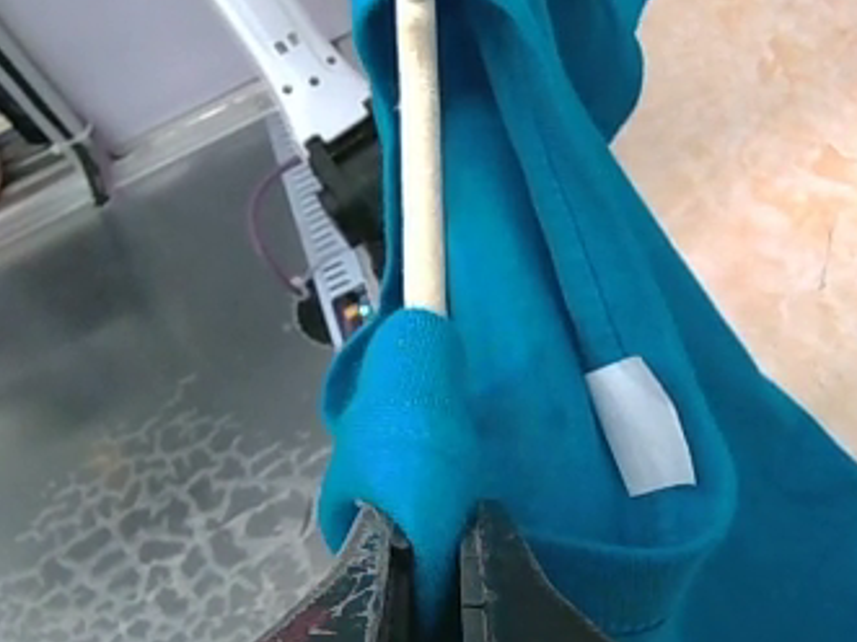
Prompt: What is the longest dimension of the white label? In centimeters, please.
Response: It measures roughly 2.2 centimetres.

